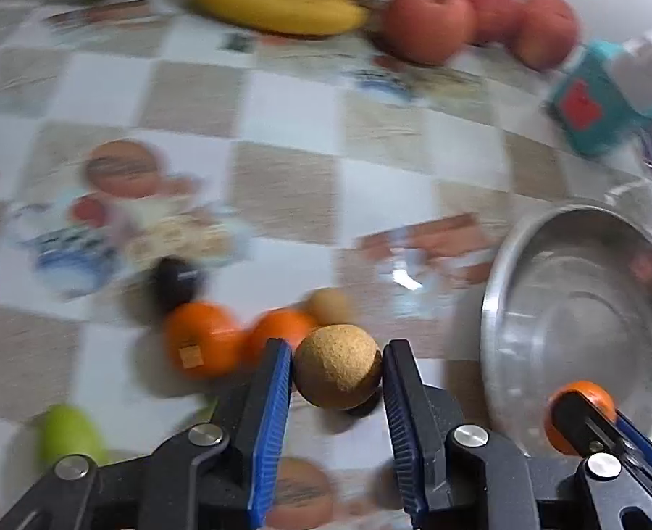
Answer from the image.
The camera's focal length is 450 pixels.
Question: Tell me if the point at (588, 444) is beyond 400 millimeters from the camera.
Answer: no

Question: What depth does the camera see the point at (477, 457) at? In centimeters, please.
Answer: 7.3 centimeters.

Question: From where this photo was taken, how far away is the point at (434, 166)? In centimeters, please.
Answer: Somewhere near 29.6 centimeters.

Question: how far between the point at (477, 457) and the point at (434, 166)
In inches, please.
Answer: approx 9.9 inches

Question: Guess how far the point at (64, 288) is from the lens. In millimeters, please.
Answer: It's about 209 millimeters away.

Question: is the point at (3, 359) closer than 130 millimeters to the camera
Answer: no

